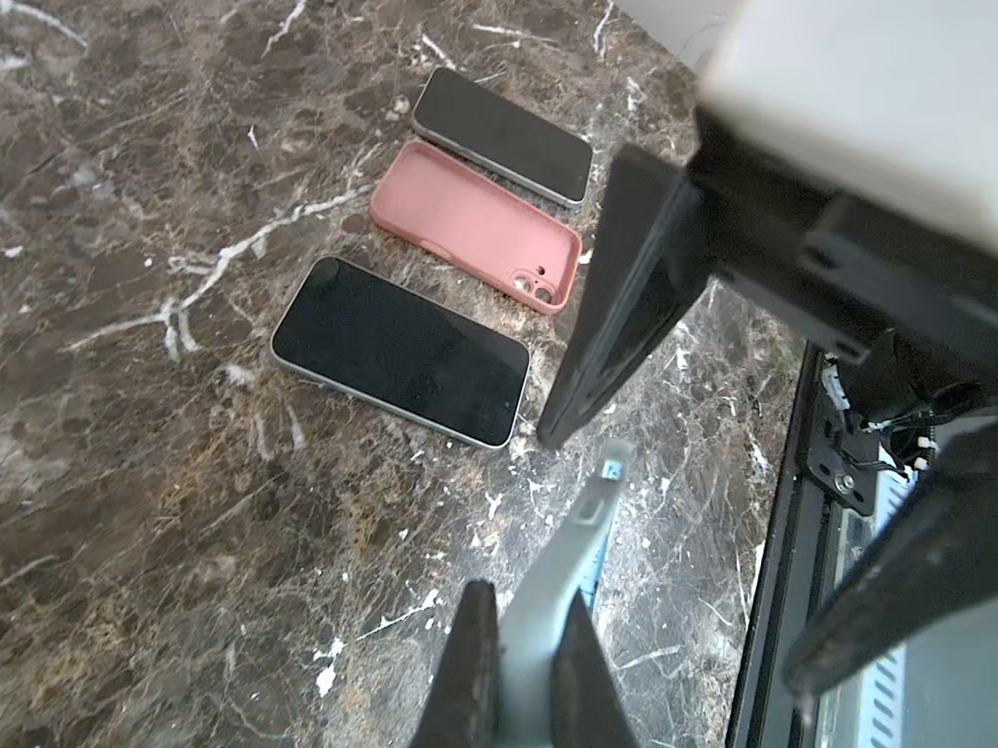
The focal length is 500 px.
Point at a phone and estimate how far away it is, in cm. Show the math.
Location: (370, 337)
Edge pixels: (291, 302), (518, 408)
Size in pixels = sqrt((518 - 291)**2 + (408 - 302)**2) = 251 px
Physical size ~ 14.7 cm
Depth = focal length * physical size / size in pixels = 500 * 14.7 / 251 = 29.3 cm
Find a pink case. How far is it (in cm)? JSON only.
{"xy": [434, 201], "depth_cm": 35.7}
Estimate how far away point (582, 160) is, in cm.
42.3
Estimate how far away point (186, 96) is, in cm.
32.0
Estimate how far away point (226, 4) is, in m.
0.36
